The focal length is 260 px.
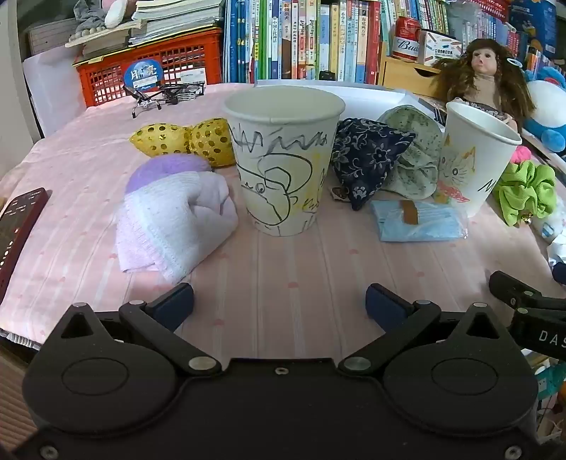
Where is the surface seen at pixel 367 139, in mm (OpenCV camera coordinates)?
(69, -67, 198)

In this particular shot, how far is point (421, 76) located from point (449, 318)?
669mm

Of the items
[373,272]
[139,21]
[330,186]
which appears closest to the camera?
[373,272]

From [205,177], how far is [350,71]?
1.884 feet

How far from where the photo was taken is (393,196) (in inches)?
8.85

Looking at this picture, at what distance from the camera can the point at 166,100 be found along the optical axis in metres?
0.444

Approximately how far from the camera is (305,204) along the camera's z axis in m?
0.174

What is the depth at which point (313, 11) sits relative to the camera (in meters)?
0.461

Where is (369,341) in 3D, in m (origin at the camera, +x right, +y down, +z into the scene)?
(0.048, 0.066, 0.130)

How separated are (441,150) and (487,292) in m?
0.130

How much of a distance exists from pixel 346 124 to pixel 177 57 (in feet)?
1.553

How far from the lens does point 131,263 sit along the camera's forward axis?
0.147 meters

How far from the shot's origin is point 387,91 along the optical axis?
44.4cm

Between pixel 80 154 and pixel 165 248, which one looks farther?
pixel 80 154

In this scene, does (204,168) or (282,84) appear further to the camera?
(282,84)

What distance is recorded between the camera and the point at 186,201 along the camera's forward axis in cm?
14.6

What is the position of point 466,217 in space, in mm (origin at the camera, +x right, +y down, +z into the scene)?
(154, -5, 181)

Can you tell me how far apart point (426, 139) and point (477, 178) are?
0.066 metres

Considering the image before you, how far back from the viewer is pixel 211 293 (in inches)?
6.02

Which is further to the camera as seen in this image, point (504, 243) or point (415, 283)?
point (504, 243)

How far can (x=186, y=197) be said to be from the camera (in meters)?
0.147

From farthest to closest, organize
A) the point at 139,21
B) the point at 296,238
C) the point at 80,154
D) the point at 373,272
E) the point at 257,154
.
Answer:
the point at 139,21
the point at 80,154
the point at 296,238
the point at 373,272
the point at 257,154

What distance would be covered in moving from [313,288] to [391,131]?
0.452ft
